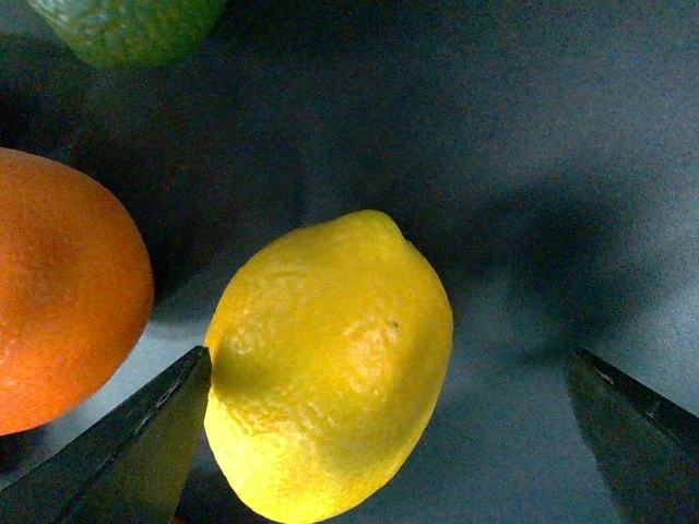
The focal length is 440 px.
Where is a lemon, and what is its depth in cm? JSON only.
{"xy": [327, 366], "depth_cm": 9.3}
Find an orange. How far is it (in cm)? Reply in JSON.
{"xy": [56, 296], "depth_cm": 12.0}
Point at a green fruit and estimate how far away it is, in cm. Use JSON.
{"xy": [121, 26], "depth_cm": 10.9}
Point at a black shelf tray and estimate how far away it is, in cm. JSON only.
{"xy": [523, 165], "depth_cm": 12.9}
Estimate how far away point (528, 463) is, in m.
0.15
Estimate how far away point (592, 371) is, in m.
0.09
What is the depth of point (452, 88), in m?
0.13
